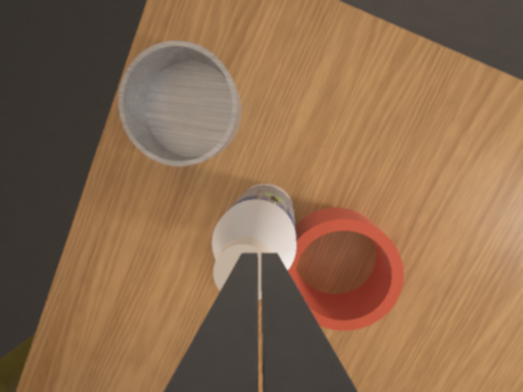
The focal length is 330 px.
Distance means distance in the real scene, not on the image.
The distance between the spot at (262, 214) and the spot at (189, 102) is 155 millimeters.
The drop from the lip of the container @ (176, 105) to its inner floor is 37 millimeters.
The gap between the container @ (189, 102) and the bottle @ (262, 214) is 40 millimeters.
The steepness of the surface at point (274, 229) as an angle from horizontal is 66°.
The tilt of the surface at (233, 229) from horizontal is 66°.
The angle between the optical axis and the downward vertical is 10°.
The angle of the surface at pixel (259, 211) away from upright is 24°.
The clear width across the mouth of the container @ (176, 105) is 89 millimeters.
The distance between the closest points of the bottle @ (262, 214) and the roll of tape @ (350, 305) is 5 millimeters.
